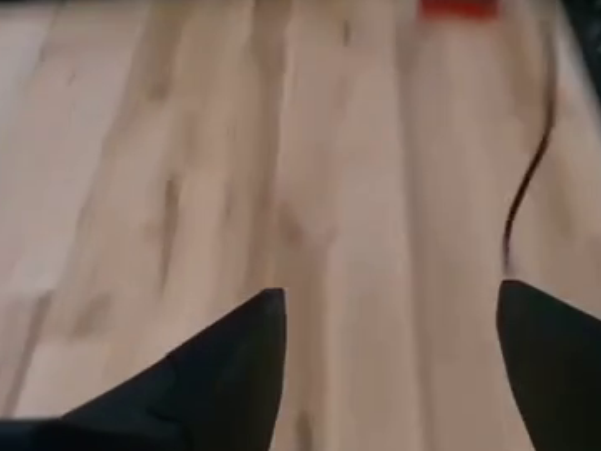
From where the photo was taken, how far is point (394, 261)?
332 millimetres

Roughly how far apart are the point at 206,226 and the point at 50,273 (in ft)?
0.34

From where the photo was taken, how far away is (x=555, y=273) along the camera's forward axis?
31.0cm

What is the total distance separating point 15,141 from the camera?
440mm

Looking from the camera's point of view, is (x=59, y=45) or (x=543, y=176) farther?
(x=59, y=45)

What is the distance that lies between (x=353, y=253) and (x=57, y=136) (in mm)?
257

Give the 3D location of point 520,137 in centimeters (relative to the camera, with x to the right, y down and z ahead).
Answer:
(15.5, -6.2, 36.9)

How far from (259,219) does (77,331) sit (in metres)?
0.13

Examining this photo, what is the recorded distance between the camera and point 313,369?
11.94 inches

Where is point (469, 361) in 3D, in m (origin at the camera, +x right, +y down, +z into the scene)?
(0.094, 0.075, 0.292)

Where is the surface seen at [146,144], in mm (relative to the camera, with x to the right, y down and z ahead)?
(-115, -61, 418)

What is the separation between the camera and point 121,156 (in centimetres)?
41.5

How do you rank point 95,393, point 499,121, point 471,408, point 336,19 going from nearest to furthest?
1. point 471,408
2. point 95,393
3. point 499,121
4. point 336,19

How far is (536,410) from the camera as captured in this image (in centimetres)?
8.9

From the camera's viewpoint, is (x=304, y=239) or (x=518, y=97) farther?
(x=518, y=97)

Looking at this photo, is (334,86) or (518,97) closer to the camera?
(518,97)

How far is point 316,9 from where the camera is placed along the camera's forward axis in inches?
18.95

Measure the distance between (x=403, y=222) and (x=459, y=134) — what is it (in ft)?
0.28

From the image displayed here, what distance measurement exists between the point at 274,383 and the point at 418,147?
30.9 cm

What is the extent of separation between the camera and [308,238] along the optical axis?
0.35m

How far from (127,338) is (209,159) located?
139 mm

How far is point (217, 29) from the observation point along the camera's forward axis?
48.3cm

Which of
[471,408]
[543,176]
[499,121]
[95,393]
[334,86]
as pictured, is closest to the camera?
[471,408]
